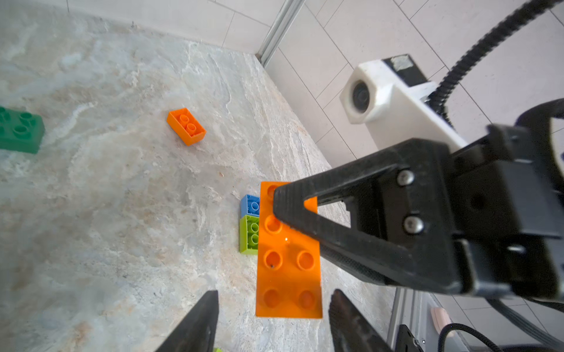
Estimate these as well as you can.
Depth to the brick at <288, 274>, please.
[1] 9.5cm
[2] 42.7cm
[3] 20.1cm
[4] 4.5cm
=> 1
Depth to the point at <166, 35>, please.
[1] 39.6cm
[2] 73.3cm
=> 1
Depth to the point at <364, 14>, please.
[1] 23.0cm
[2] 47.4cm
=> 2
